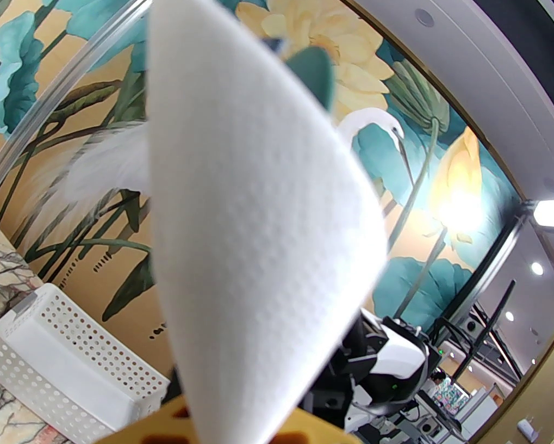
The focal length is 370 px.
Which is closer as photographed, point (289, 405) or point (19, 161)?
point (289, 405)

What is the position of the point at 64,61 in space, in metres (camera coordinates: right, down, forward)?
(-0.447, -0.357, 0.628)

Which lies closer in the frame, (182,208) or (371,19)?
(182,208)

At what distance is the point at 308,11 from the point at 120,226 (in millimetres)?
644

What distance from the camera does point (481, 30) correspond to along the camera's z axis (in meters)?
1.550

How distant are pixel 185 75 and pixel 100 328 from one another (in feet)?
1.994

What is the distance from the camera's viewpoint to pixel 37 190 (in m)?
0.687

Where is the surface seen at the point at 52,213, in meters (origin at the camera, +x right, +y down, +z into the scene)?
(-0.492, -0.021, 0.693)

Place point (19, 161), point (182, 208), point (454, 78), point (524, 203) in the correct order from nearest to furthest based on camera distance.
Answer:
1. point (182, 208)
2. point (19, 161)
3. point (524, 203)
4. point (454, 78)

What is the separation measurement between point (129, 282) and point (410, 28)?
2.282 m

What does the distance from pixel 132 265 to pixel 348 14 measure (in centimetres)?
75.8

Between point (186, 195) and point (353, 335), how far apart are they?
251 millimetres

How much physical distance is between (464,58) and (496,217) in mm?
1624

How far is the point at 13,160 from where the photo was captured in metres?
0.668

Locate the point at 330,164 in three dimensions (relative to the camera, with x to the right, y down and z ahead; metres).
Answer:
(0.007, -0.008, 0.050)

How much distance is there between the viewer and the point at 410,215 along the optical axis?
2.517 ft

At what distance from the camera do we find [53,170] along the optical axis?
0.690 meters

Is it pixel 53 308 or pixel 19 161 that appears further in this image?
pixel 19 161

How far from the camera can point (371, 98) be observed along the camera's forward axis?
75.5 cm

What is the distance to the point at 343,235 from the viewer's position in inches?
2.03

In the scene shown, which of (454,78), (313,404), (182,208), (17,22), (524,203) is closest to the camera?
(182,208)

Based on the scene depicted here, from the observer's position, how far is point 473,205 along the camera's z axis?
77.8 cm

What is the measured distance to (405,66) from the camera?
0.762m
